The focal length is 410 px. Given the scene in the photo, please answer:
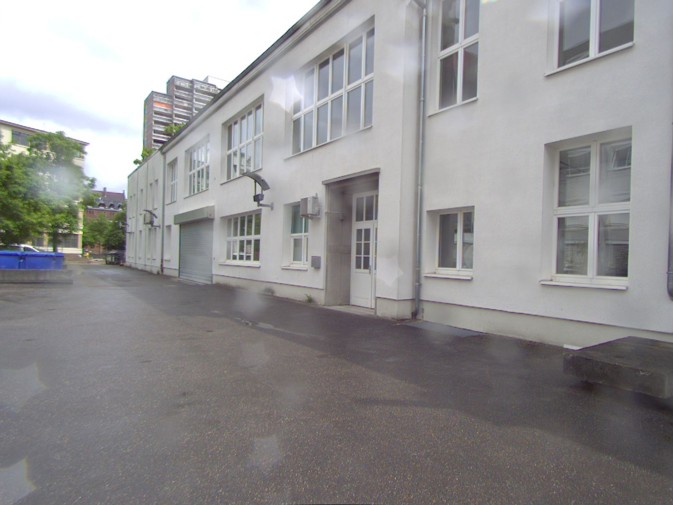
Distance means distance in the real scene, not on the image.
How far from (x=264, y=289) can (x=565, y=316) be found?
35.2 ft

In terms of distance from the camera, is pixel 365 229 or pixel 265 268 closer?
pixel 365 229

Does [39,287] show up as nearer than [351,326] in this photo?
No

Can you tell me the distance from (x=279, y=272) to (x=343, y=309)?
4.24m

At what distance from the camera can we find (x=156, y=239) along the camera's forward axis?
3028 cm

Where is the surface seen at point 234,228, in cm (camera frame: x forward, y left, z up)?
(2110, 524, 116)

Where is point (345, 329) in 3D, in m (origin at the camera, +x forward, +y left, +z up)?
(12.26, -0.27, -2.18)

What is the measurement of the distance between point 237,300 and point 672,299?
10460 millimetres

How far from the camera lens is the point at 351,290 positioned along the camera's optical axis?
1239 cm

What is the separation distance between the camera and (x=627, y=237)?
20.6ft

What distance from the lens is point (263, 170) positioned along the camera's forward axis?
15.7 metres

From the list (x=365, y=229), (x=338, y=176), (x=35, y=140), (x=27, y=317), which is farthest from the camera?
(x=35, y=140)

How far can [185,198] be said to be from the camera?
24.4 m

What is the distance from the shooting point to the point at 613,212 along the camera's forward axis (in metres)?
6.84

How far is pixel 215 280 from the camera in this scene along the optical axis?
65.5 ft

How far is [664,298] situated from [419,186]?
5222mm

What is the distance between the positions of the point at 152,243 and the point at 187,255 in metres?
9.46

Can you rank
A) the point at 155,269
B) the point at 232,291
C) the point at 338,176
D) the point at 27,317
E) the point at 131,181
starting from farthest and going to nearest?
the point at 131,181 → the point at 155,269 → the point at 232,291 → the point at 338,176 → the point at 27,317

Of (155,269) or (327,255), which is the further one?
(155,269)

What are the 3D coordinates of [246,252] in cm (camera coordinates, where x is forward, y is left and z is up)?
(2140, 465, 1)

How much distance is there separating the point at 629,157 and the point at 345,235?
751 cm

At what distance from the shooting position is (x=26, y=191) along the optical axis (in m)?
24.3

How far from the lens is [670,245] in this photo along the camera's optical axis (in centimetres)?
584
